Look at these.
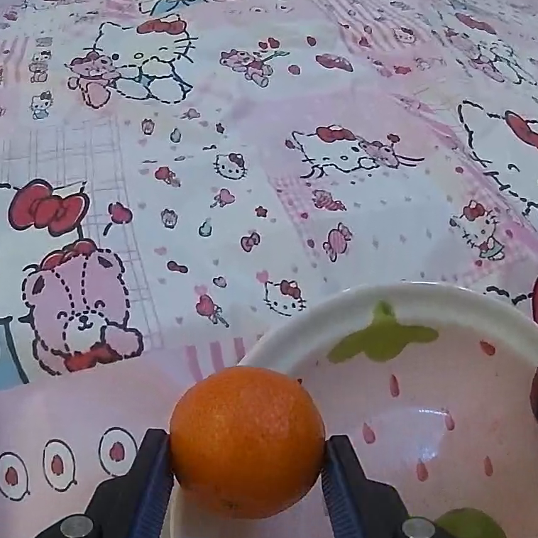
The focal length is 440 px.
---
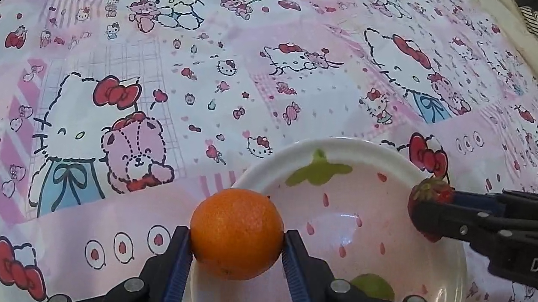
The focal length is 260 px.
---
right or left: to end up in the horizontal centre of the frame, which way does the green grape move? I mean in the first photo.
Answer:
Left
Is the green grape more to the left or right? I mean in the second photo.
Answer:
Right
